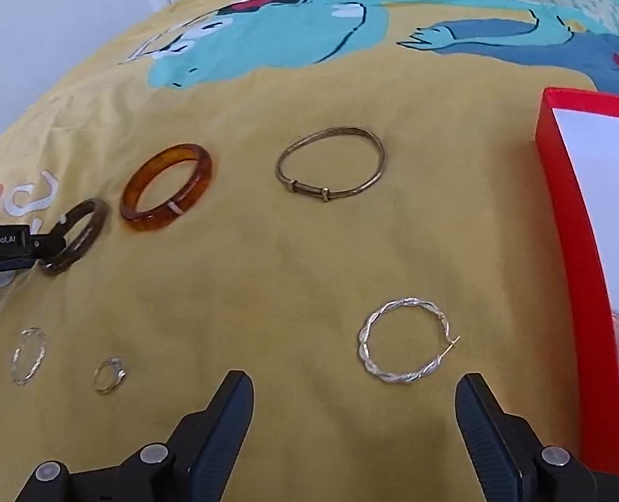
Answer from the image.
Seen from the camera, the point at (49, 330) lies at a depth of two hundred one millimetres.
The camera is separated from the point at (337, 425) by one hundred thirty-two millimetres.
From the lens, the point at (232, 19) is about five hundred thirty-three millimetres away.
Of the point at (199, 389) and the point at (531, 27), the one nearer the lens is the point at (199, 389).
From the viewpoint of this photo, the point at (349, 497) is one hundred thirteen millimetres away.
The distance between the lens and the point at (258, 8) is five hundred forty-five millimetres.
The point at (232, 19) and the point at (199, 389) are five hundred seventy-eight millimetres apart.
